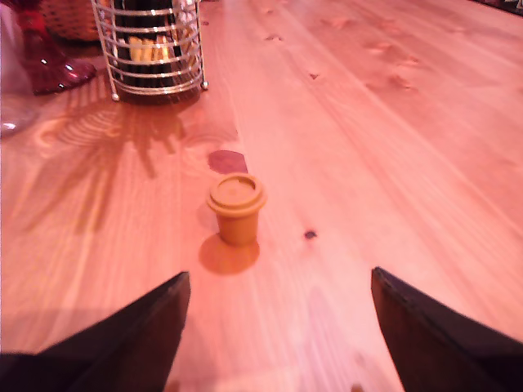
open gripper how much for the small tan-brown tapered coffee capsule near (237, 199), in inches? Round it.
~1 in
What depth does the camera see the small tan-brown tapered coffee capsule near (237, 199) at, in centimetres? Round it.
~18 cm
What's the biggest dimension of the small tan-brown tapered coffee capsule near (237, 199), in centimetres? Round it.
~4 cm
